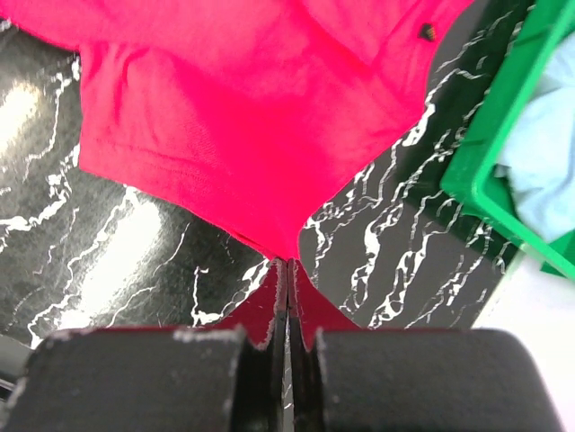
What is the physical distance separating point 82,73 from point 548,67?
0.461m

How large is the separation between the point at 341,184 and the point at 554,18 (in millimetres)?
258

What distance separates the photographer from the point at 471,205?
35.6 cm

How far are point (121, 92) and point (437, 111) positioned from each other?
11.67 inches

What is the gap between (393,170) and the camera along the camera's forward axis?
0.356 m

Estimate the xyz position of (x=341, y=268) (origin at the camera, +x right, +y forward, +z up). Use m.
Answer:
(0.050, 0.351, -0.048)

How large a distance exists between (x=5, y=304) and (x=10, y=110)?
0.474 ft

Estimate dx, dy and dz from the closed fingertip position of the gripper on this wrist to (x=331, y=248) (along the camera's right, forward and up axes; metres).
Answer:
(0.041, 0.195, -0.009)

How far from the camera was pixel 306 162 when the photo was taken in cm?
31.0

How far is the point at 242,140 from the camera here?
283 mm

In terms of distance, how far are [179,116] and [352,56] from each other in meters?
0.155

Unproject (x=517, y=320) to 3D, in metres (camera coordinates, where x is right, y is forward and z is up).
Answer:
(0.290, 0.446, -0.129)

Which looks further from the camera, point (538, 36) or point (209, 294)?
point (538, 36)

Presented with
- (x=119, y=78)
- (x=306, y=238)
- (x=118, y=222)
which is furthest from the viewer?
(x=306, y=238)

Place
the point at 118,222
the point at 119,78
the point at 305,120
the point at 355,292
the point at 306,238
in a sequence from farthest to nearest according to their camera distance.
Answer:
the point at 355,292 > the point at 306,238 > the point at 305,120 > the point at 118,222 > the point at 119,78

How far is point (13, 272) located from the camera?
0.263 m

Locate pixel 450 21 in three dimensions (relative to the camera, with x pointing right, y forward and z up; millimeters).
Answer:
(154, 336, 192)

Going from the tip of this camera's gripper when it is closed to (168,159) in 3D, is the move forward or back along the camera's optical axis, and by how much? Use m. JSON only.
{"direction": "forward", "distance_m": 0.118}

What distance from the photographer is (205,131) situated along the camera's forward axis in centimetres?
26.6

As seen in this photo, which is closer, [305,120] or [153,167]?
[153,167]

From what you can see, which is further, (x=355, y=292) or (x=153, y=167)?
(x=355, y=292)

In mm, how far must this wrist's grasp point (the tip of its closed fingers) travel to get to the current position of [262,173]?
155

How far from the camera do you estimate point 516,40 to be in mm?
380

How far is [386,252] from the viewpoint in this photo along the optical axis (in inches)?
14.37

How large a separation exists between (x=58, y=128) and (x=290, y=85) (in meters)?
0.183

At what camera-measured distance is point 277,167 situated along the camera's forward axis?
0.979 ft

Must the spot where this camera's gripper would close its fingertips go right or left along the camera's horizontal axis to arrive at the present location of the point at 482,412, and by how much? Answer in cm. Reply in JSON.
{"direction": "right", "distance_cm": 1.8}
